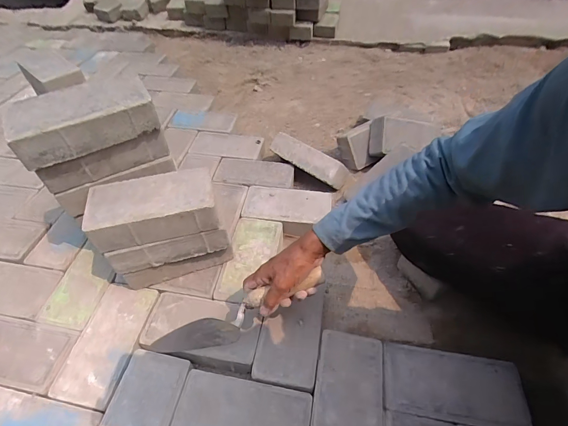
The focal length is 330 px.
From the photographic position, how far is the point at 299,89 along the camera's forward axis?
131.7 cm

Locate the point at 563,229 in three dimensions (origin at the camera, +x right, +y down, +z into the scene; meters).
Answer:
(0.417, 0.025, 0.495)

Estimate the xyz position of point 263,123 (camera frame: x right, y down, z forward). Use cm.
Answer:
(-7.2, -30.9, 113.0)

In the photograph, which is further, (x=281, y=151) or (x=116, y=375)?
(x=281, y=151)

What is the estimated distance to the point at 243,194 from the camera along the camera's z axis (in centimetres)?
79.9

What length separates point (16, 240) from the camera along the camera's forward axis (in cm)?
72.0

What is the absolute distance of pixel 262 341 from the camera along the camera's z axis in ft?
1.877

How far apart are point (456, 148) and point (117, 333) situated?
2.003 ft

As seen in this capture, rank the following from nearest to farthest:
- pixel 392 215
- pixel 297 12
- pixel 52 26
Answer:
pixel 392 215 → pixel 297 12 → pixel 52 26

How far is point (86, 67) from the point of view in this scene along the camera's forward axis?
51.68 inches

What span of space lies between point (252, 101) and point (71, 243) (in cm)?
79.7

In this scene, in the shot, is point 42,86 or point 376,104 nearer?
point 42,86

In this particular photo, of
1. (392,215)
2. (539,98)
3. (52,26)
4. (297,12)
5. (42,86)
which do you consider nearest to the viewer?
(539,98)

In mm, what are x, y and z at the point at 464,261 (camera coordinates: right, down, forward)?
(305, 82, 557)

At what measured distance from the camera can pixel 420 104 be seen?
1.296 meters

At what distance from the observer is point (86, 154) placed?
20.55 inches

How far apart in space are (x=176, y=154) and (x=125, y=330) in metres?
0.500

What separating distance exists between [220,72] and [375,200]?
117.0 cm

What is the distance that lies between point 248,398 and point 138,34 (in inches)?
66.59

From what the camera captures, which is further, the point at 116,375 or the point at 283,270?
the point at 116,375

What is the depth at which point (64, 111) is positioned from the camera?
48.5cm

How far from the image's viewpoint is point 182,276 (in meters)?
0.651

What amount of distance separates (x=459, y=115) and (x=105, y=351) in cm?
137.1
